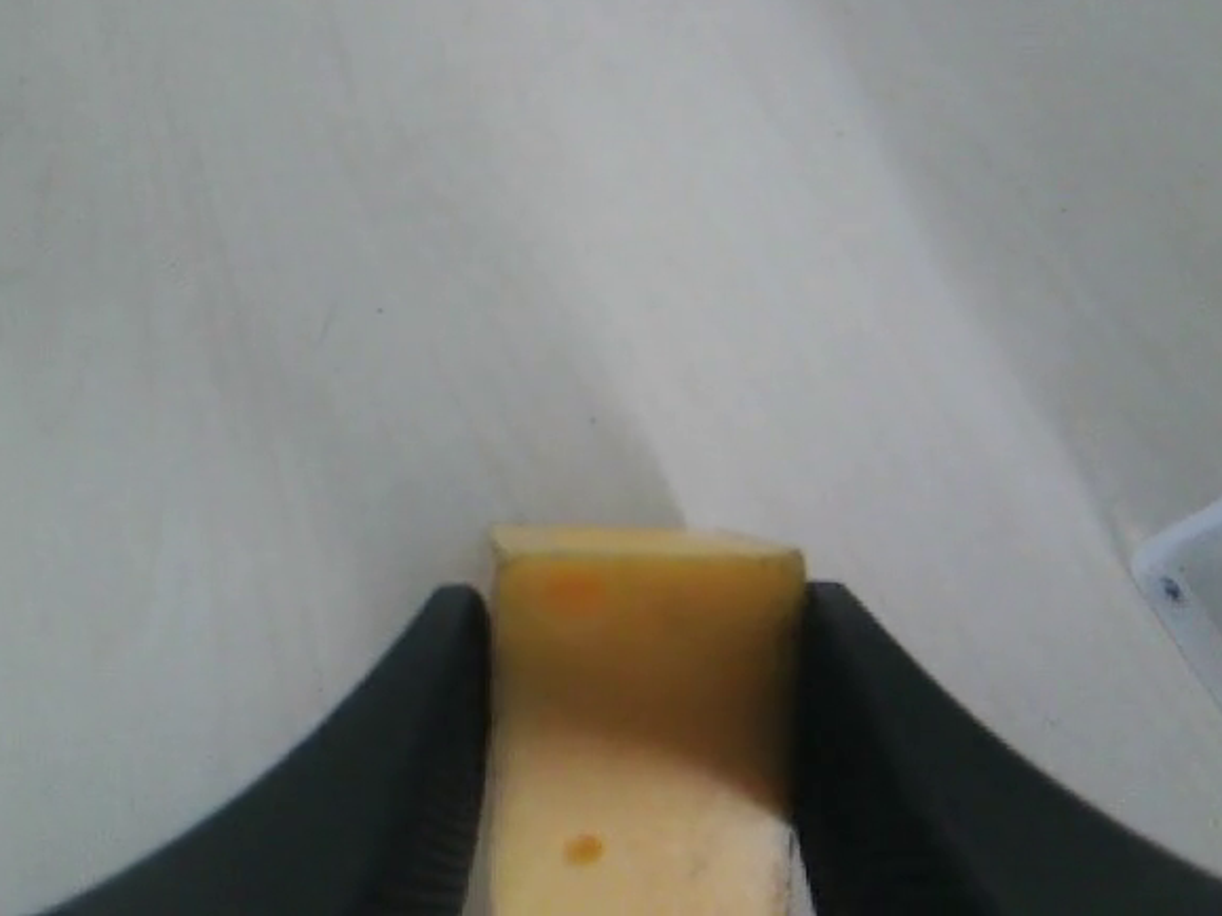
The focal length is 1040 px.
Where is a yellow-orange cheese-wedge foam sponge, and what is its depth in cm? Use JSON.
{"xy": [642, 640], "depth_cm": 10.3}
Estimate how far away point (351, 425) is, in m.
0.155
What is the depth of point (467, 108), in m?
0.185
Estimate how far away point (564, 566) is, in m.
0.102
